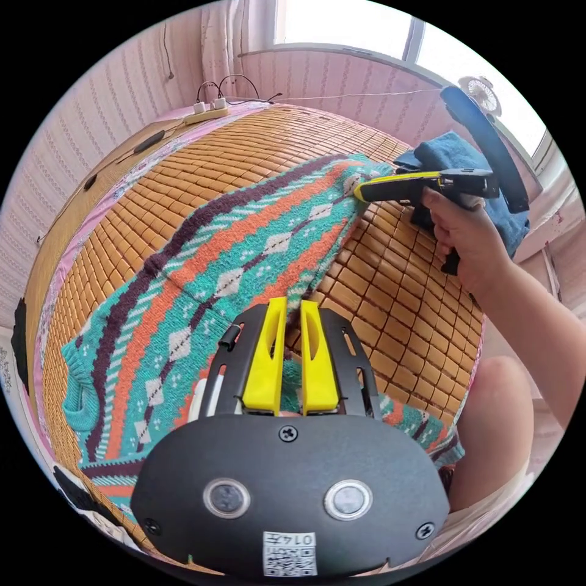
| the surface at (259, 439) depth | 42 millimeters |
